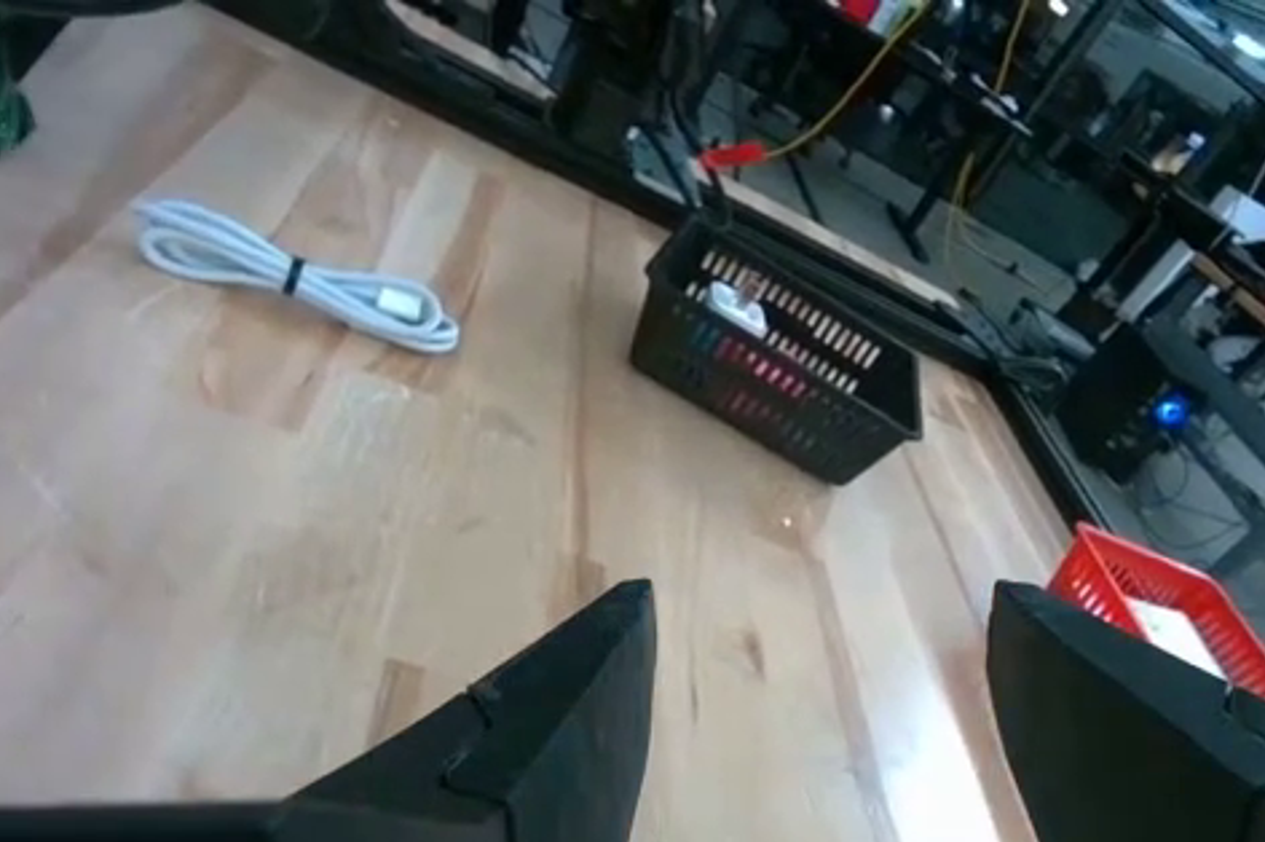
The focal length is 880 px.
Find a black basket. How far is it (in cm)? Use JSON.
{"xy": [810, 387], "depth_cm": 42.0}
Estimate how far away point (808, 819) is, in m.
0.284
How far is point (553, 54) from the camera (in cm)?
54.0
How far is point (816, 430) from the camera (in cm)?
43.4
